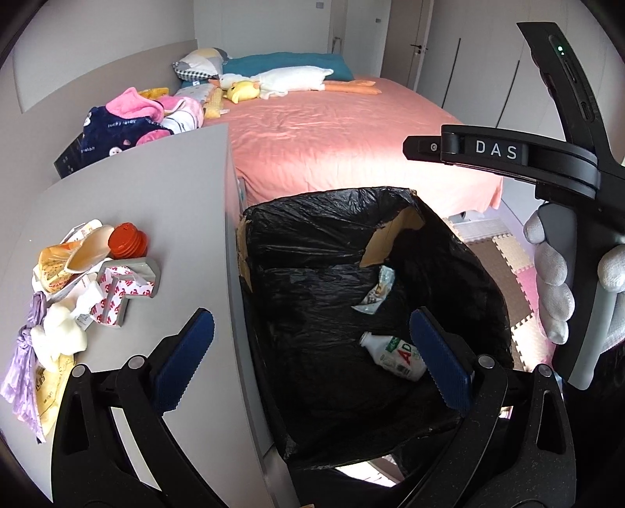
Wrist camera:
closer to camera: the spot at pixel (135, 210) or the spot at pixel (468, 189)?
Answer:
the spot at pixel (135, 210)
Depth estimate for the spot at pixel (192, 145), please.
Answer:
33.6cm
Distance, the spot at pixel (508, 181) to the spot at pixel (192, 145)?
Answer:
224.2cm
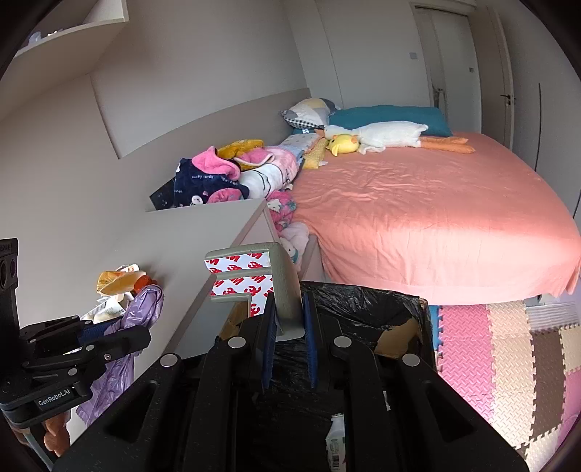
closer to camera: the spot at pixel (272, 292) or the spot at pixel (322, 187)?
Answer:
the spot at pixel (272, 292)
Depth estimate for the spot at pixel (296, 431), please.
Answer:
33.1cm
Distance, the spot at pixel (336, 346) to the spot at pixel (272, 292)?
Answer:
5.5cm
